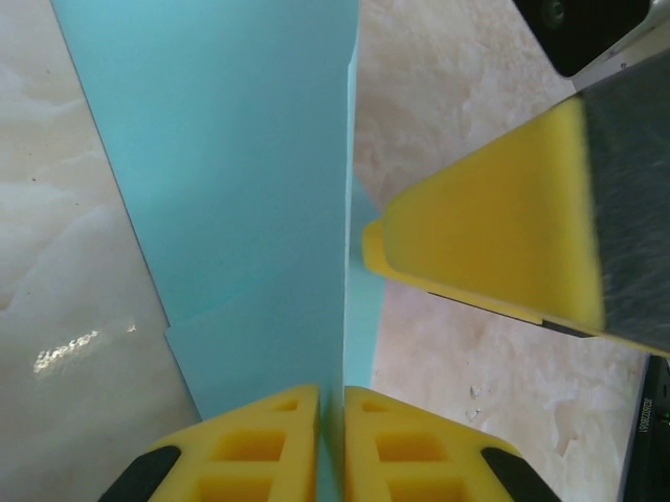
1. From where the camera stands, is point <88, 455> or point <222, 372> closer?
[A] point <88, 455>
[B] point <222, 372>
A
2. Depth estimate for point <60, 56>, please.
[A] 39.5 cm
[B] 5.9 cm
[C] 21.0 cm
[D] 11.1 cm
D
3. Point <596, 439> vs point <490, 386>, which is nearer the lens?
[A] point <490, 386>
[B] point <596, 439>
A
